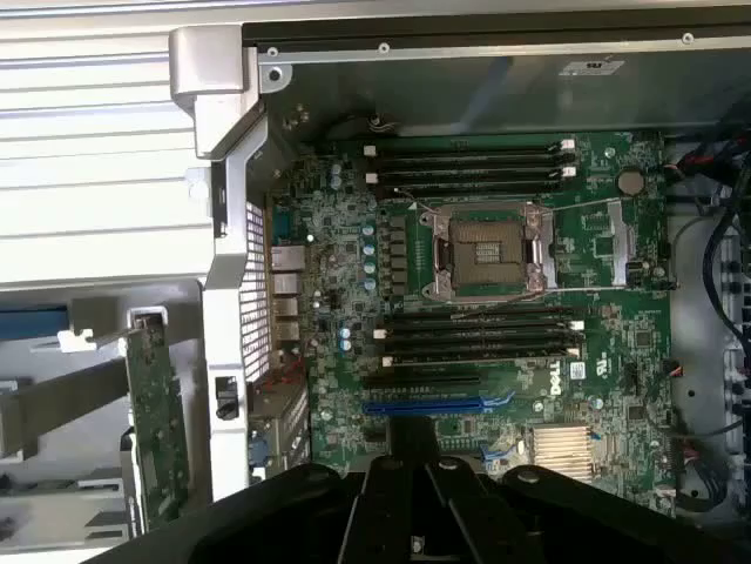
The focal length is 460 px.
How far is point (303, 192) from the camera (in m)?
0.36
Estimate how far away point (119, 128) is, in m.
0.38
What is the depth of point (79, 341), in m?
0.25
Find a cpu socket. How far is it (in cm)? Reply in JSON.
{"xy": [491, 255], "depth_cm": 35.3}
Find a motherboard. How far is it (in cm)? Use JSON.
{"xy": [473, 282], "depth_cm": 35.2}
